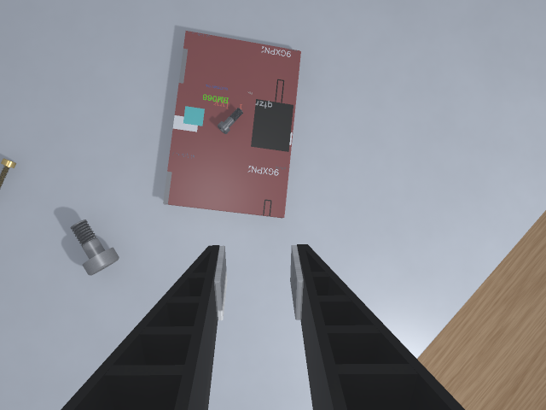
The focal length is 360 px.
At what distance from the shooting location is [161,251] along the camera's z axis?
0.352 m

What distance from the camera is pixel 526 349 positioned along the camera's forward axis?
47.55 inches

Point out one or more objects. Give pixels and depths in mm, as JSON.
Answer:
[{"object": "bolt", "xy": [229, 121], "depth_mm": 352}, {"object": "book", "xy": [251, 142], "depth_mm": 364}]

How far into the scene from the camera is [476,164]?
426 mm

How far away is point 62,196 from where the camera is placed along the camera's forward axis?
1.106 feet

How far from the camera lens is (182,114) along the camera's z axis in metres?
0.353

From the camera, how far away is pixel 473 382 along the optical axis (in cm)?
116.4

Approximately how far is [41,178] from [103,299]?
13.0 centimetres

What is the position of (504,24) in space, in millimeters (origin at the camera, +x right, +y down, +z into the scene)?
(272, -214, 447)

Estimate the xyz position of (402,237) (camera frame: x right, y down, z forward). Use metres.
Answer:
(0.139, 0.034, 0.402)

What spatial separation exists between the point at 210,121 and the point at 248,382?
26.2 cm

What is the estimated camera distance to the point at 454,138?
1.388ft

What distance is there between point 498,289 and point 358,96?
1.085 metres

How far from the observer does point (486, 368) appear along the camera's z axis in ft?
3.858

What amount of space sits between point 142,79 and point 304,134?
0.176m
